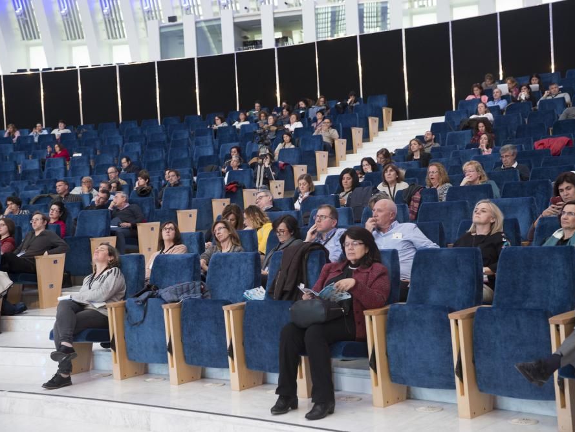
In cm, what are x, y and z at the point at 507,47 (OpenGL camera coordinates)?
(325, 248, -1129)

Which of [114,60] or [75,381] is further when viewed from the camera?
[114,60]

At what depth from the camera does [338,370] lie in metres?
3.67

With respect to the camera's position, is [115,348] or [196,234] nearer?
[115,348]

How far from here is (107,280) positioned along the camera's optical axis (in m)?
4.35

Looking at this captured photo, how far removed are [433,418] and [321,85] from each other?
10157mm

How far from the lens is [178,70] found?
45.3 ft

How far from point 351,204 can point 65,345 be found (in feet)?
8.68

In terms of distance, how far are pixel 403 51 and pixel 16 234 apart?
7605 mm

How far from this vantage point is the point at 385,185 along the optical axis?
5853mm

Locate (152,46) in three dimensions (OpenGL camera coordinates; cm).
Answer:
(-251, 315, -1425)

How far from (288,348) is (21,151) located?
30.6ft

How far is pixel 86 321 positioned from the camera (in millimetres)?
4268

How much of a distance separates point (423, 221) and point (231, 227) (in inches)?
52.4

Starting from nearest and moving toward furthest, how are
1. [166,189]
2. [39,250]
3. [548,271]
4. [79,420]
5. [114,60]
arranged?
[548,271] < [79,420] < [39,250] < [166,189] < [114,60]

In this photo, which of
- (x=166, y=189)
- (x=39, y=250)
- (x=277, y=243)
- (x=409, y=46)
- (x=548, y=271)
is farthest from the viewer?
(x=409, y=46)

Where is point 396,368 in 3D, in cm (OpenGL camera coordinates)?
(46, -65, -325)

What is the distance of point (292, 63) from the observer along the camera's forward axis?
42.9ft

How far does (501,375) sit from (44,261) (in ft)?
12.3

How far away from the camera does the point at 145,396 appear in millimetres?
3804

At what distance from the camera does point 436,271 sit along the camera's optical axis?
132 inches

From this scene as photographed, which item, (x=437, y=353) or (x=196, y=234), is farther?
(x=196, y=234)

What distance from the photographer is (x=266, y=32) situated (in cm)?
1373
